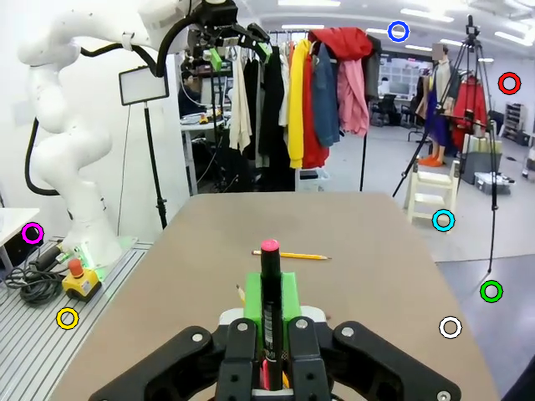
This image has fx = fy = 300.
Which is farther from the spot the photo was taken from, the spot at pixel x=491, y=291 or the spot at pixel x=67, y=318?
The spot at pixel x=491, y=291
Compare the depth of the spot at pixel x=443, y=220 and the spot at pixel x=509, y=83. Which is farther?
The spot at pixel x=509, y=83
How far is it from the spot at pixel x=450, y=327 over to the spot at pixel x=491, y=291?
1.85 m
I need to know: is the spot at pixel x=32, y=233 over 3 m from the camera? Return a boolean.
False
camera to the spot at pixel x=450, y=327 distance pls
0.38 m
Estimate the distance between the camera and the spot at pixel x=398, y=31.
5.06 m
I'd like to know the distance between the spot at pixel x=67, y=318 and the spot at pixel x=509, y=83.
7.47 m
